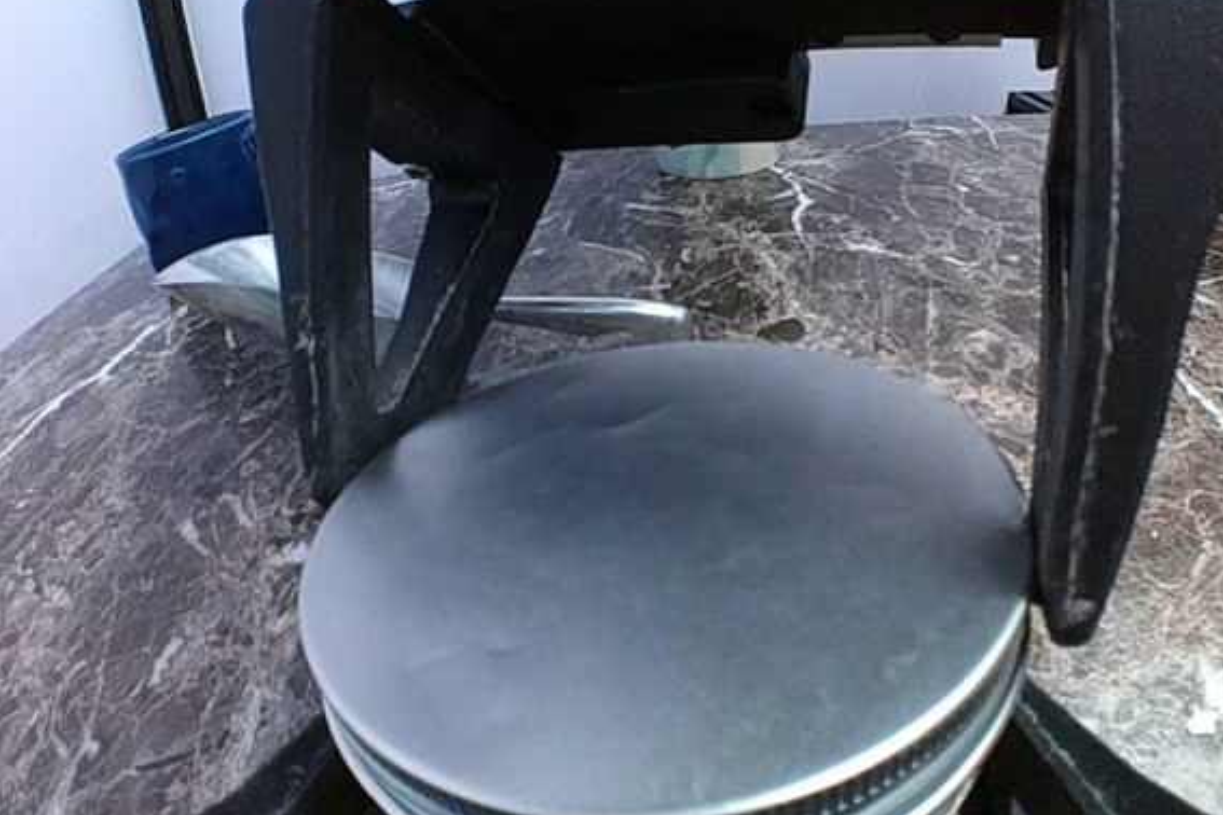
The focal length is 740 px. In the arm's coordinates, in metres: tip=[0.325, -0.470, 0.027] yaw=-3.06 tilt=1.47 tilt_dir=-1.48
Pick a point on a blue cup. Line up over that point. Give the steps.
Blue cup: pixel (193, 182)
Where the gripper would land: (690, 712)
Error right in the image ~ -0.261 m
Error up in the image ~ 0.276 m
Image right, in the arm's axes = (cos(yaw), sin(yaw)) = (cos(-3.06), sin(-3.06)) = (-0.997, -0.082)
Image up, in the arm's axes = (-sin(yaw), cos(yaw)) = (0.082, -0.997)
Move = error right * image right + error up * image up = -0.261 * (-0.997, -0.082) + 0.276 * (0.082, -0.997) = (0.283, -0.254) m
New position = tip + move = (0.325, -0.470) + (0.283, -0.254) = (0.608, -0.724) m
Length of the move = sqrt(0.283**2 + (-0.254)**2) = 0.380 m
Lined up before the move (within 0.02 m)? 0.380 >= 0.02, so no
